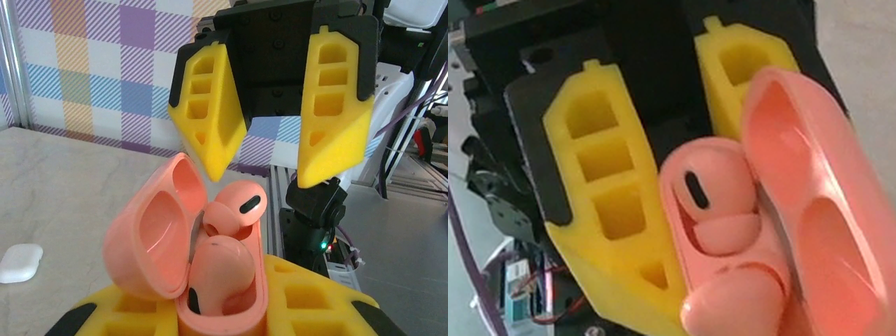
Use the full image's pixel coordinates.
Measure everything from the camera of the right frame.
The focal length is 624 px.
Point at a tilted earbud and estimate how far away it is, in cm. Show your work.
Pixel: (736, 306)
Edges: (682, 316), (779, 328)
Size in the image = sqrt((779 - 682)^2 + (328 - 316)^2) = 98 px
Physical size ≈ 1.7 cm
Distance = focal length * physical size / size in the image = 624 * 1.7 / 98 = 10.8 cm
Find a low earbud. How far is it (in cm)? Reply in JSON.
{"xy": [708, 192], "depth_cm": 11.8}
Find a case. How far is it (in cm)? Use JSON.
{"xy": [854, 227], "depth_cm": 9.8}
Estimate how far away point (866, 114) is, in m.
0.52
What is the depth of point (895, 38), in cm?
56.5
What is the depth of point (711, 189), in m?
0.12
